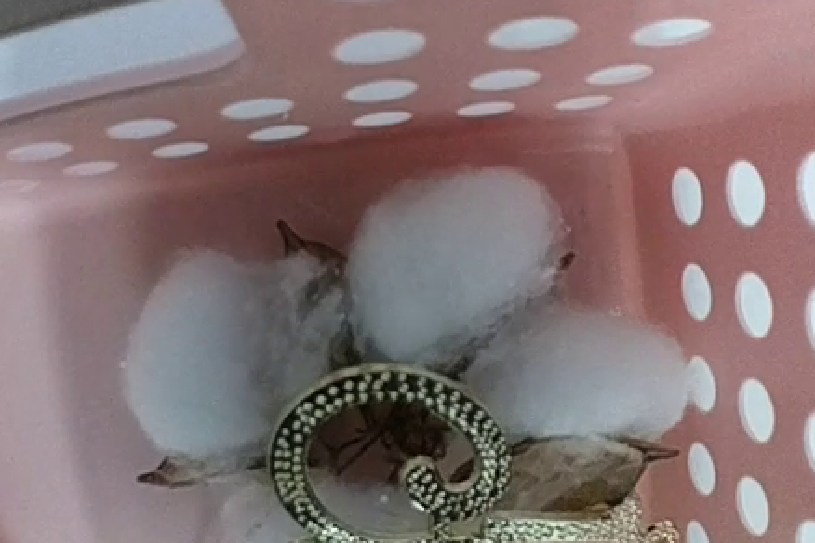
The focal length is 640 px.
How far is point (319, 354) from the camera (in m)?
0.084
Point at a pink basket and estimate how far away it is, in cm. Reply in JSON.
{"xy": [739, 58], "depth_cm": 6.1}
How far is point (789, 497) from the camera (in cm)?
7.2
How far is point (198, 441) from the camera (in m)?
0.082
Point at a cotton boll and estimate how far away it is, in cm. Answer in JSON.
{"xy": [570, 372], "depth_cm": 8.2}
